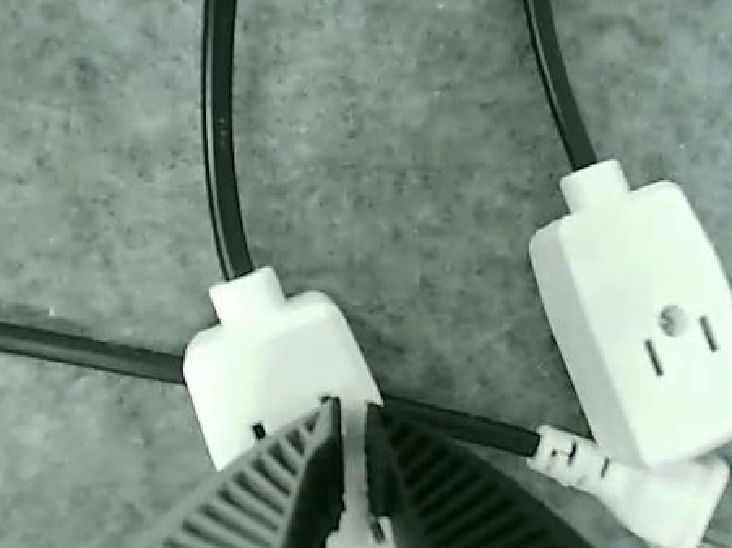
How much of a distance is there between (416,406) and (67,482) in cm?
6.6

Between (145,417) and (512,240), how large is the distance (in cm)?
7.8

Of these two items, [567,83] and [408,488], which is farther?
[567,83]

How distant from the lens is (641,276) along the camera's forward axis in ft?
0.43

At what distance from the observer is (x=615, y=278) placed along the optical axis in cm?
13.0

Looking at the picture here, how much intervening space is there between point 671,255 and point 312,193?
2.66 inches

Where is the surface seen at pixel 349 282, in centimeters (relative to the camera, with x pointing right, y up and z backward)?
(-0.3, -0.2, -14.3)

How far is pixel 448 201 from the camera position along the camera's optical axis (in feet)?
0.47

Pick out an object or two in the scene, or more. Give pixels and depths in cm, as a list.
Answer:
- white outlet socket (281, 372): 12.6 cm

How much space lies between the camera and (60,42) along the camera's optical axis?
13.2 centimetres

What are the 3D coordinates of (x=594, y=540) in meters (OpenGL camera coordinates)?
(0.050, -0.058, -0.156)

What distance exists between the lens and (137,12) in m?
0.13

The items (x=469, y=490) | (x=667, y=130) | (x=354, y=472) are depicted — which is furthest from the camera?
(x=667, y=130)

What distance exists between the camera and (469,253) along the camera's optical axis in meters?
0.15

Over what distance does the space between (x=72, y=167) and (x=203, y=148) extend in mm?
23

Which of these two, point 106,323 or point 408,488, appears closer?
point 408,488

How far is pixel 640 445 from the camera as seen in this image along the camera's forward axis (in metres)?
0.13

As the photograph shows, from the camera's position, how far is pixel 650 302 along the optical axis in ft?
0.43
